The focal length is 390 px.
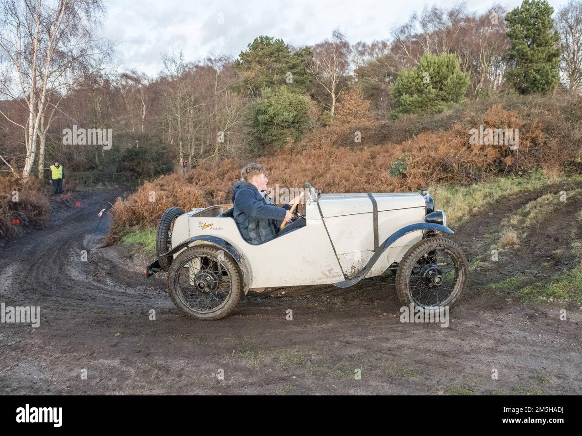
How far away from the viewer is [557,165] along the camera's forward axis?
1058 cm

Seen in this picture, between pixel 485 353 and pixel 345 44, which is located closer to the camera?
pixel 485 353

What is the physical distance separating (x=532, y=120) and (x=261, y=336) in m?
11.3

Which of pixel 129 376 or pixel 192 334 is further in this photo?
pixel 192 334

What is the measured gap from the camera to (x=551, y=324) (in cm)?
416

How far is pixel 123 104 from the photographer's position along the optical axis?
35047 millimetres

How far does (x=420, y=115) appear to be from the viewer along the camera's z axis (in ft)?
69.2

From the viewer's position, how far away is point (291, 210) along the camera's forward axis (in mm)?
4660

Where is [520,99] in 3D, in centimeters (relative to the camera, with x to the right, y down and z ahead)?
(840, -434, 1413)

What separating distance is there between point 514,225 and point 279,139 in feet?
57.2

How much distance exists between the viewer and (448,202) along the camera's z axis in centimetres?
956

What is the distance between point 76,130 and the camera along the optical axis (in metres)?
20.7

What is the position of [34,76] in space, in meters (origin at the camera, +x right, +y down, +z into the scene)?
(-10.68, -5.91, 16.03)

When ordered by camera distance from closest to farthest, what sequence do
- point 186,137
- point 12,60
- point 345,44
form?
point 12,60 < point 186,137 < point 345,44

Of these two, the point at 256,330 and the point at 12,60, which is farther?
the point at 12,60

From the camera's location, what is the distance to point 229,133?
72.1 ft

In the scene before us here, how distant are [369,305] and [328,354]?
1348mm

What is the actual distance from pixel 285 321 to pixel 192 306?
1.34m

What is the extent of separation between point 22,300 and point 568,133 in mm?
13415

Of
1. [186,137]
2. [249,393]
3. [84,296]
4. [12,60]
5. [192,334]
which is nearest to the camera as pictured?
[249,393]

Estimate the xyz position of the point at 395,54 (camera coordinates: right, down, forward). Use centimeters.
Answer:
(976, -1530, 3615)

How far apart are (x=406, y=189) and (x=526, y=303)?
258 inches

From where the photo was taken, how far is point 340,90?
33.0m
